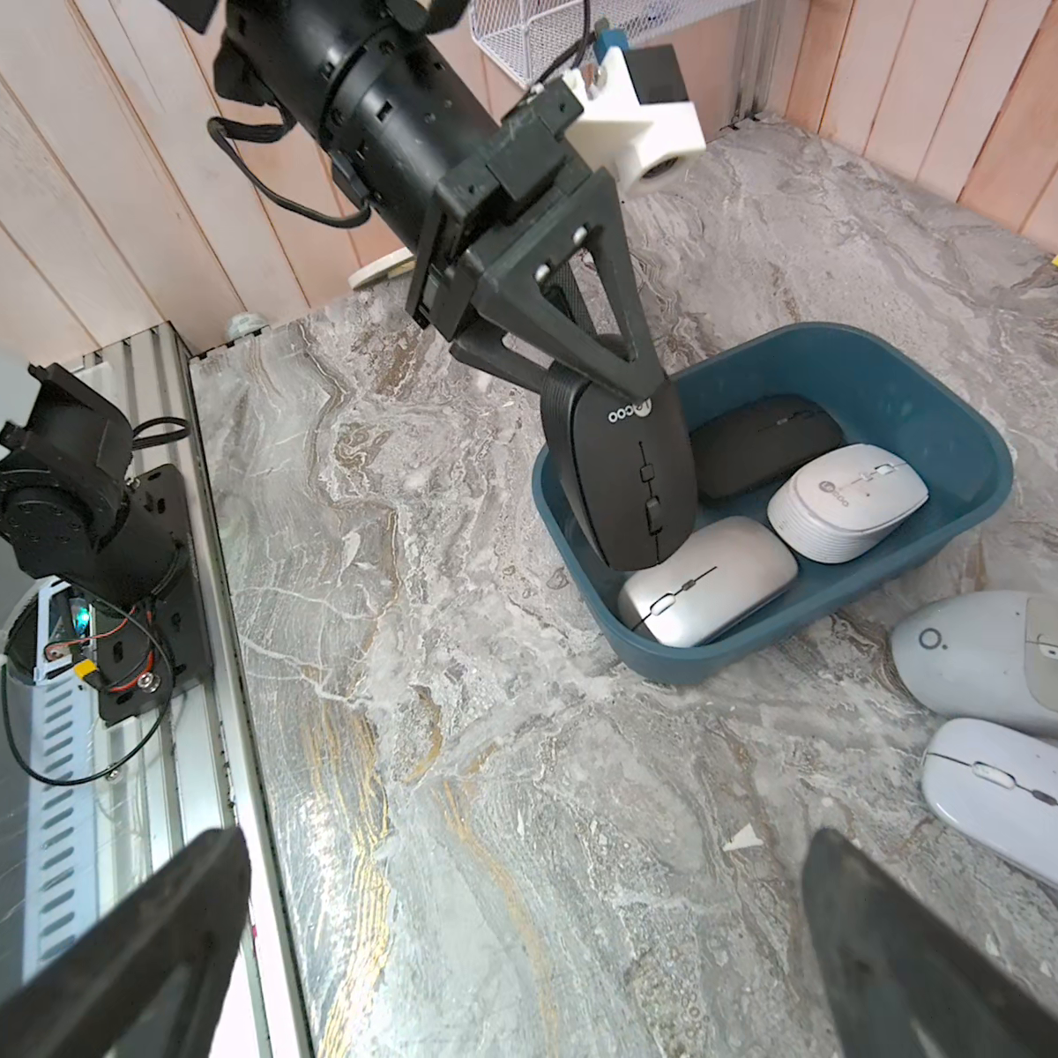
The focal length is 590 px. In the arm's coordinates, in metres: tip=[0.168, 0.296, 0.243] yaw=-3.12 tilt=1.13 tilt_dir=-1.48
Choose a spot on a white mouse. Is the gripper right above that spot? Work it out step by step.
White mouse: at (1043, 806)
Where the gripper would land: (599, 961)
Gap right in the picture ≈ 0.203 m
Gap up in the picture ≈ 0.053 m
Picture right, in the arm's axes = (cos(yaw), sin(yaw)) = (cos(-3.12), sin(-3.12)) = (-1.000, -0.022)
Picture up, in the arm's axes = (-sin(yaw), cos(yaw)) = (0.022, -1.000)
Move = gap right * picture right + gap up * picture up = 0.203 * (-1.000, -0.022) + 0.053 * (0.022, -1.000) = (-0.202, -0.057) m
Target = tip + move = (0.168, 0.296) + (-0.202, -0.057) = (-0.034, 0.239) m
Distance to move = sqrt((-0.202)^2 + (-0.057)^2) = 0.210 m
Lined up (within 0.02 m)? 0.210 >= 0.02, so no
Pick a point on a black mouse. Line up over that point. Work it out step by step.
Black mouse: at (620, 446)
Where the gripper would land: (599, 961)
Gap right in the picture ≈ 0.026 m
Gap up in the picture ≈ 0.156 m
Picture right, in the arm's axes = (cos(yaw), sin(yaw)) = (cos(-3.12), sin(-3.12)) = (-1.000, -0.022)
Picture up, in the arm's axes = (-sin(yaw), cos(yaw)) = (0.022, -1.000)
Move = gap right * picture right + gap up * picture up = 0.026 * (-1.000, -0.022) + 0.156 * (0.022, -1.000) = (-0.023, -0.157) m
Target = tip + move = (0.168, 0.296) + (-0.023, -0.157) = (0.145, 0.139) m
Distance to move = sqrt((-0.023)^2 + (-0.157)^2) = 0.159 m
Lined up before moving (within 0.02 m)? 0.159 >= 0.02, so no
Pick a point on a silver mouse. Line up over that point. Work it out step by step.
Silver mouse: at (684, 600)
Where the gripper would land: (599, 961)
Gap right in the picture ≈ 0.060 m
Gap up in the picture ≈ 0.158 m
Picture right, in the arm's axes = (cos(yaw), sin(yaw)) = (cos(-3.12), sin(-3.12)) = (-1.000, -0.022)
Picture up, in the arm's axes = (-sin(yaw), cos(yaw)) = (0.022, -1.000)
Move = gap right * picture right + gap up * picture up = 0.060 * (-1.000, -0.022) + 0.158 * (0.022, -1.000) = (-0.057, -0.159) m
Target = tip + move = (0.168, 0.296) + (-0.057, -0.159) = (0.111, 0.137) m
Distance to move = sqrt((-0.057)^2 + (-0.159)^2) = 0.169 m
Lined up before moving (within 0.02 m)? 0.169 >= 0.02, so no
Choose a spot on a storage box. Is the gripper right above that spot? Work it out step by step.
Storage box: at (837, 365)
Where the gripper would land: (599, 961)
Gap right in the picture ≈ 0.181 m
Gap up in the picture ≈ 0.302 m
Picture right, in the arm's axes = (cos(yaw), sin(yaw)) = (cos(-3.12), sin(-3.12)) = (-1.000, -0.022)
Picture up, in the arm's axes = (-sin(yaw), cos(yaw)) = (0.022, -1.000)
Move = gap right * picture right + gap up * picture up = 0.181 * (-1.000, -0.022) + 0.302 * (0.022, -1.000) = (-0.174, -0.306) m
Target = tip + move = (0.168, 0.296) + (-0.174, -0.306) = (-0.006, -0.010) m
Distance to move = sqrt((-0.174)^2 + (-0.306)^2) = 0.352 m
Lined up (within 0.02 m)? 0.352 >= 0.02, so no
